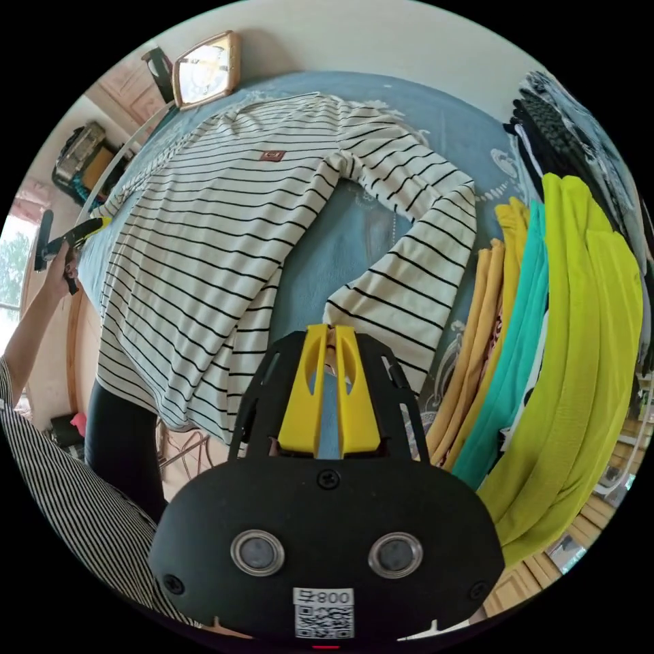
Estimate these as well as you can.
- Pixel [189, 218] farther than pixel [350, 503] by?
- 20.8 cm.
- Say the depth of pixel [379, 220].
- 22.0 cm.
- Does pixel [215, 375] sit beyond the 32 cm mark from the camera?
- No.
- Is the separation between pixel [289, 298] and the camera under 30 cm?
- Yes.
- how far is it pixel [174, 235] to pixel [350, 503]
- 41.0 cm.
- Range to pixel [446, 391]?
- 18.7 cm.
- How far back from the lens is pixel [174, 235]?
- 24.7 cm.
